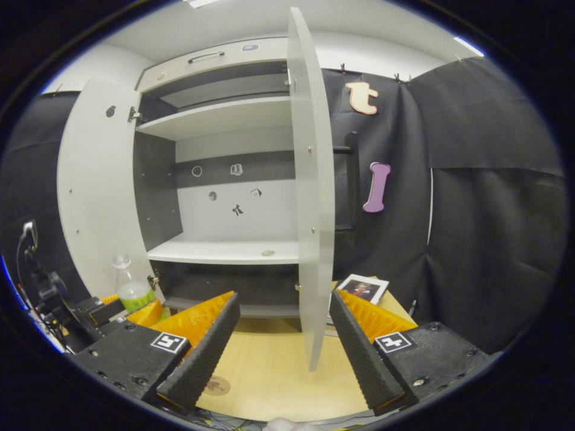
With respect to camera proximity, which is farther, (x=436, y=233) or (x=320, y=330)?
(x=436, y=233)

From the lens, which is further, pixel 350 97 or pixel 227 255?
pixel 350 97

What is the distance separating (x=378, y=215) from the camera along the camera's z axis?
3.167 feet

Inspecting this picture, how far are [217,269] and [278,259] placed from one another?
0.449 metres

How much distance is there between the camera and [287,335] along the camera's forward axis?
57.1 centimetres

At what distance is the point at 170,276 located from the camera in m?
0.585

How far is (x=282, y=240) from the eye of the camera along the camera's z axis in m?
0.617

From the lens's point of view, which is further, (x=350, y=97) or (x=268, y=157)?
(x=350, y=97)

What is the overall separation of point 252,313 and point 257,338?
142 millimetres

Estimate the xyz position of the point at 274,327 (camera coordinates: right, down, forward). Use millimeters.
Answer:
(-47, 487, 618)

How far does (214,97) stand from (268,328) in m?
1.051

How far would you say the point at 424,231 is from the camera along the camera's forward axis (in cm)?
92.2

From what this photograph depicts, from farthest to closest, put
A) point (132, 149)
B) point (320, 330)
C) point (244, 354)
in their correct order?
point (244, 354) > point (132, 149) > point (320, 330)

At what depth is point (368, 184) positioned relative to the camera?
0.939 m

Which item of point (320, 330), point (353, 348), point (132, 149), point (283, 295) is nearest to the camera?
point (353, 348)

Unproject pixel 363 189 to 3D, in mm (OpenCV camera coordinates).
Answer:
(400, -157, 949)

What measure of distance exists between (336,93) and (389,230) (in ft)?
3.075

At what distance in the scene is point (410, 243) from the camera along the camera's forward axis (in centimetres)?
95.9

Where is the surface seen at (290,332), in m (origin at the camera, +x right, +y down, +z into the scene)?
(0.015, 0.490, 0.587)

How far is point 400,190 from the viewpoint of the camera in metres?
0.913

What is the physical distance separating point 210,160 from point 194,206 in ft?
0.715

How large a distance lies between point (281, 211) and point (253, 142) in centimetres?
31.0

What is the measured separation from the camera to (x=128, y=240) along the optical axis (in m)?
0.386
